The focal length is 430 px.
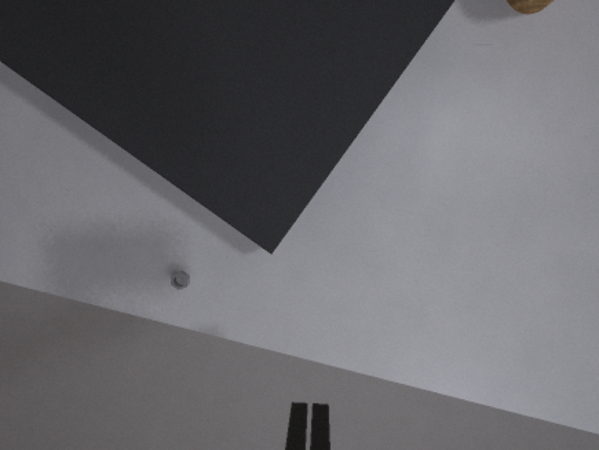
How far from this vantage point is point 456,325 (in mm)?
251

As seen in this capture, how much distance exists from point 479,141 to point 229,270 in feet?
0.536

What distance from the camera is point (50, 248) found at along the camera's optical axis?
10.15 inches

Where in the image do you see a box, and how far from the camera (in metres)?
(222, 35), 0.186 metres

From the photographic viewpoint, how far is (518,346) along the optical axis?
0.250 meters

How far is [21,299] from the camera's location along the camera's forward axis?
122.4 centimetres

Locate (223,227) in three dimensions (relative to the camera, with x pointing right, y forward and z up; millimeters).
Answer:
(-44, 252, -2)

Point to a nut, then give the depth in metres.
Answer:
[175, 282], 0.253 metres

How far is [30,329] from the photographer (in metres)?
1.230

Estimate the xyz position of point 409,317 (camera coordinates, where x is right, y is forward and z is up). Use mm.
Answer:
(66, 252, -56)

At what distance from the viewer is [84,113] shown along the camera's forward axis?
0.192m

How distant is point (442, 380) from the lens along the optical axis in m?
0.254

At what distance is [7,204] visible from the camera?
257 mm
